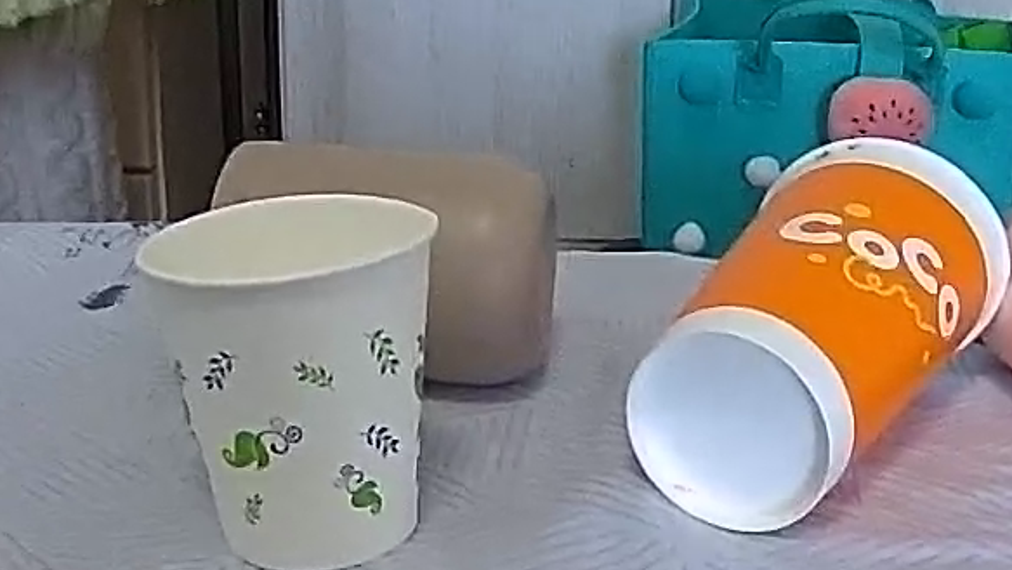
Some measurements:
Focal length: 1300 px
Which way does the orange cup located at (816, 360) slide in the picture if it's pulled toward the tan cup located at (486, 282), left or right?
Answer:
Left
To bring the tan cup located at (486, 282) horizontally closer to the orange cup located at (816, 360), is moving it rightward in the image the wrong way?
Answer:
No
